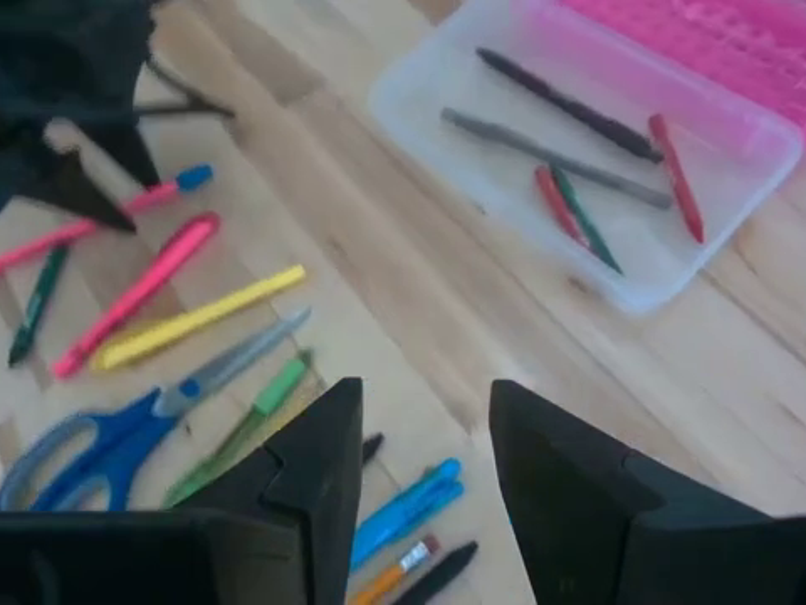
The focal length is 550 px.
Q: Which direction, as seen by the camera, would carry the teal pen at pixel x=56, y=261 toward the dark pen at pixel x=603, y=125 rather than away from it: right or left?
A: Right
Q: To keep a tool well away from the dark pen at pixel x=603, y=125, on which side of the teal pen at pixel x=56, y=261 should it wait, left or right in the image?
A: Left
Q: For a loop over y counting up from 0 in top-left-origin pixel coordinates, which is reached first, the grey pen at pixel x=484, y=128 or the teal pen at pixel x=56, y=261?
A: The grey pen
